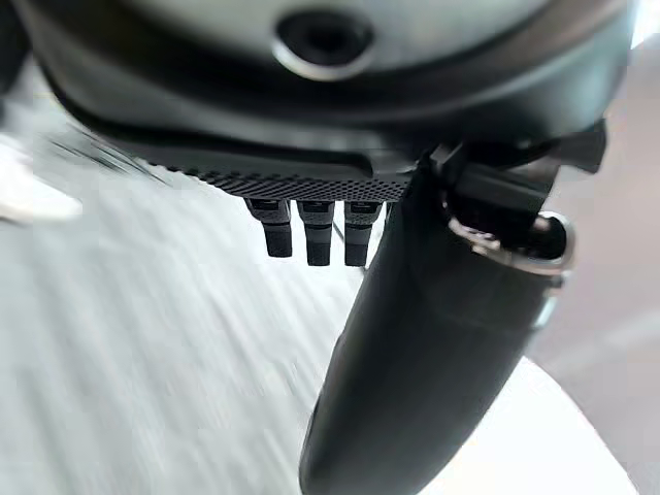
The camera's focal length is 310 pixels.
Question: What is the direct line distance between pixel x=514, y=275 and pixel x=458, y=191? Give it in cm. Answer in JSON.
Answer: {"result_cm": 2.0}

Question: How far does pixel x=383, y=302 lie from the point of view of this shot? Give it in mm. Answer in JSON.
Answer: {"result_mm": 73}

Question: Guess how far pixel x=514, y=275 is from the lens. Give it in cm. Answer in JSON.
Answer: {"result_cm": 6.0}

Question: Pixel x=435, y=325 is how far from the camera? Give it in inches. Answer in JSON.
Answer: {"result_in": 2.6}

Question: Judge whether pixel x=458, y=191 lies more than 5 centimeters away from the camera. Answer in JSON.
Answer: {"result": true}

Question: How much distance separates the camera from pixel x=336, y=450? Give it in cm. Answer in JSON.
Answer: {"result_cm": 9.0}

